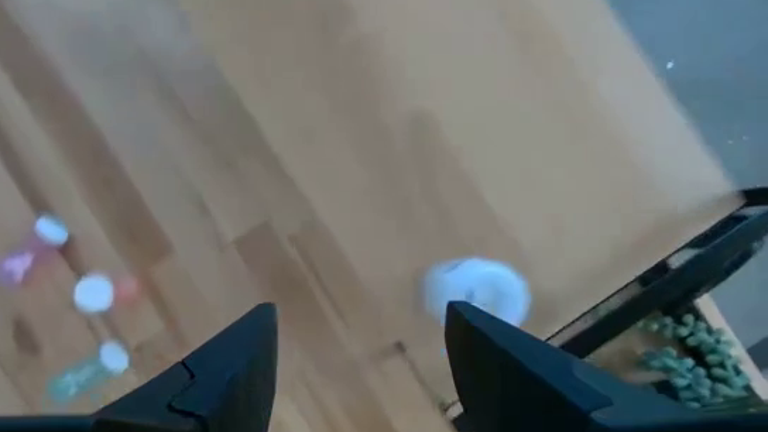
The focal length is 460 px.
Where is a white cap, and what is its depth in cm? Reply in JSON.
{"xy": [95, 290], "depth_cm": 33.3}
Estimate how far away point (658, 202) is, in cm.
24.6
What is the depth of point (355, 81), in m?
0.248
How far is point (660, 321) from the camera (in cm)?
38.2
